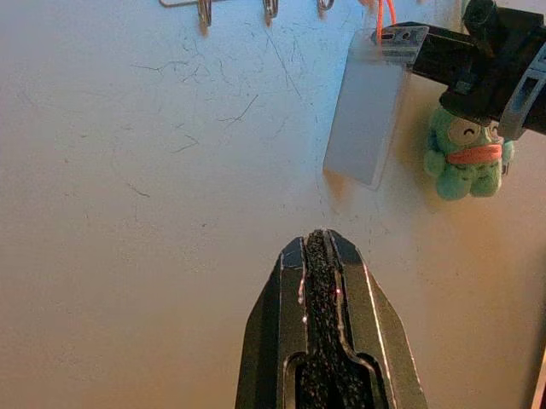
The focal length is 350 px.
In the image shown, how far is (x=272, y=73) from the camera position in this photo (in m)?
0.211

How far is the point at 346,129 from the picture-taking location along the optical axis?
0.241 meters

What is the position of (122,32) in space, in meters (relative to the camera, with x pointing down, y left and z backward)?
(-0.088, 0.077, -0.175)

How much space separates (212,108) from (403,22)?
140mm

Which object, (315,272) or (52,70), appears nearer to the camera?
(315,272)

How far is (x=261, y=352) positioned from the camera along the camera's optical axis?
0.230 ft

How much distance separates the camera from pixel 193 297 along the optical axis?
0.242 m

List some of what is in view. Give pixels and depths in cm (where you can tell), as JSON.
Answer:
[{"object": "key tag", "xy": [366, 119]}, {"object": "green plush charm", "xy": [465, 155], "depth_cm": 26.6}]

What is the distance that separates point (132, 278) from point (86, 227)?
4.3 centimetres

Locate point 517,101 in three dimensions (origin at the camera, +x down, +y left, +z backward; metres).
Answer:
(-0.057, -0.132, -0.189)

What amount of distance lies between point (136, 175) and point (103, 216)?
0.100 ft

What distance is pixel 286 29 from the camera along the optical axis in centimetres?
20.7

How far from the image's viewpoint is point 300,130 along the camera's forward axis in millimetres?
230

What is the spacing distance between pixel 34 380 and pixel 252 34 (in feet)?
0.845

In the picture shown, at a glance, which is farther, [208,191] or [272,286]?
[208,191]

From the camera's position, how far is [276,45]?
20.8cm

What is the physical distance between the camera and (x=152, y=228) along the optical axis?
0.216 m

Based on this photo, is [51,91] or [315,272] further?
[51,91]
